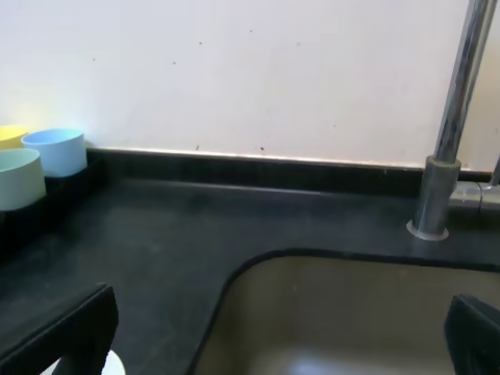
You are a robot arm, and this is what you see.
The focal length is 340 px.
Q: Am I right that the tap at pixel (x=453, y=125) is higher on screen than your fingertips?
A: Yes
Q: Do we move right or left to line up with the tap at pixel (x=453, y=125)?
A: Right
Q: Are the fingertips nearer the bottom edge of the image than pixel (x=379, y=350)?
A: No
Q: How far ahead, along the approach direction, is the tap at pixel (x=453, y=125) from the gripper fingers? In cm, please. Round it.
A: 28 cm
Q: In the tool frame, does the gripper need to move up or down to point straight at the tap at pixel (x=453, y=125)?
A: Down
